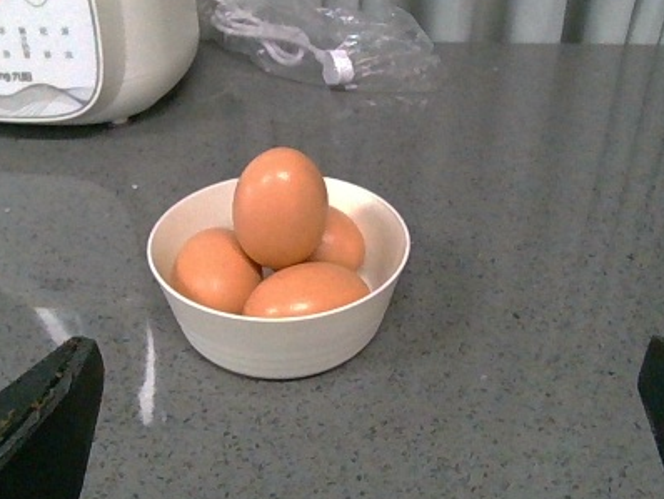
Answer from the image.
fingertip-to-white bowl located at (x=309, y=344) distance (inches): 7
the egg located at (x=279, y=197) offset from fingertips along pointing direction (inches): 7
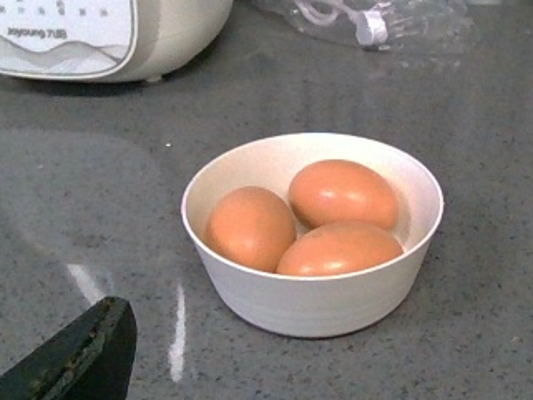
fingertip-to-top egg located at (x=332, y=191) distance (inches): 9
the white bowl located at (x=281, y=304) offset from fingertips along pointing direction (inches): 5
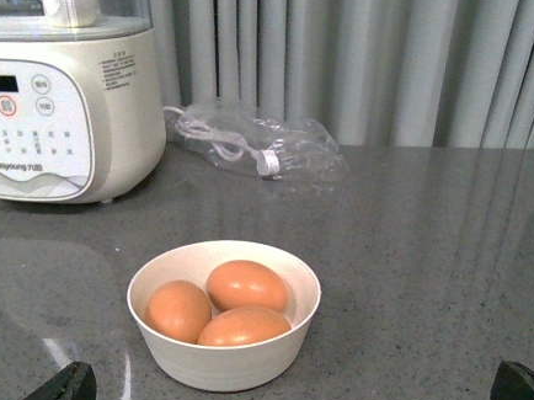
fingertip-to-white bowl located at (x=201, y=367) distance (inches): 7
the top egg located at (x=239, y=283) offset from fingertips along pointing direction (inches): 8
